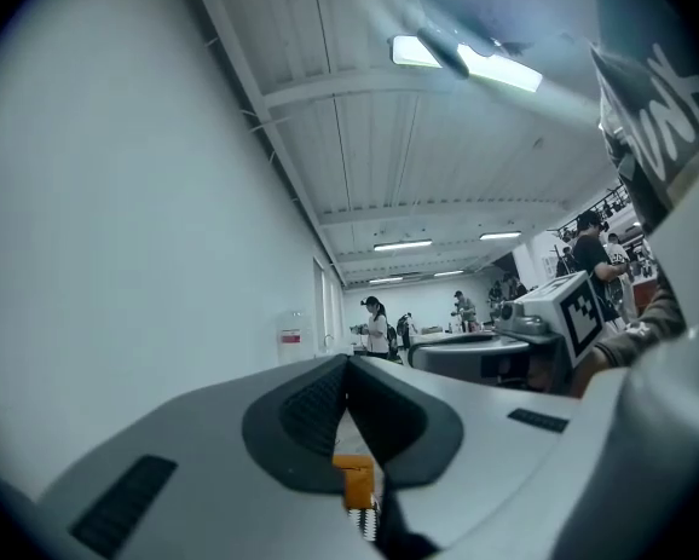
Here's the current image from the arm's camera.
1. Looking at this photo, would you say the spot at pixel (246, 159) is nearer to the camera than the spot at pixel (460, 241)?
yes
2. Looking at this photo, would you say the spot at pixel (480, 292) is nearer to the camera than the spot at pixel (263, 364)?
no
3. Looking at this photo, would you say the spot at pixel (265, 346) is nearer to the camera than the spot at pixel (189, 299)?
no
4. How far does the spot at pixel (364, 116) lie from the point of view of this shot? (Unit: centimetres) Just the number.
127.3
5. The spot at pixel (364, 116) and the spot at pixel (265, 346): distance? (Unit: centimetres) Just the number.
206.6
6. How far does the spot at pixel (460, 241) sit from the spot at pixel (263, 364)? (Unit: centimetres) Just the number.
484.9
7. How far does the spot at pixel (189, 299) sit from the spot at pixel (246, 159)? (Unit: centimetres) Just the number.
107.2
